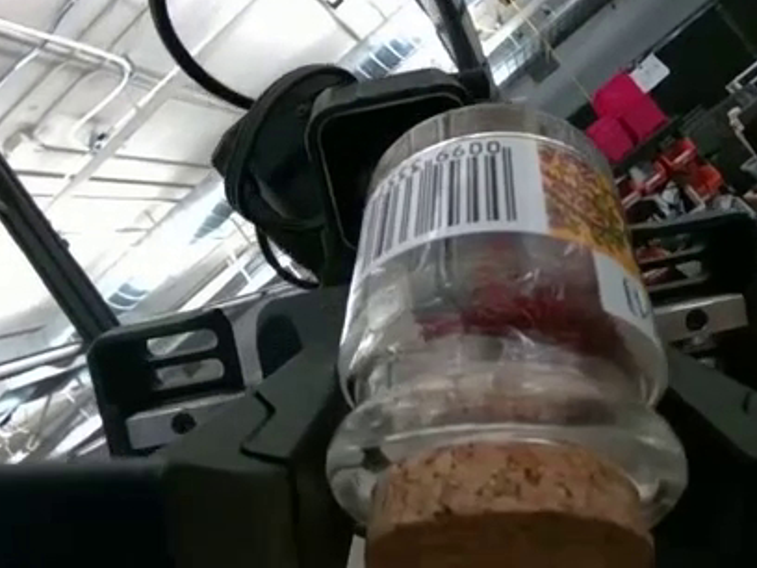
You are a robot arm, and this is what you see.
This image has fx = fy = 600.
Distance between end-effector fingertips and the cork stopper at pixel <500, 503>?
5.6 cm
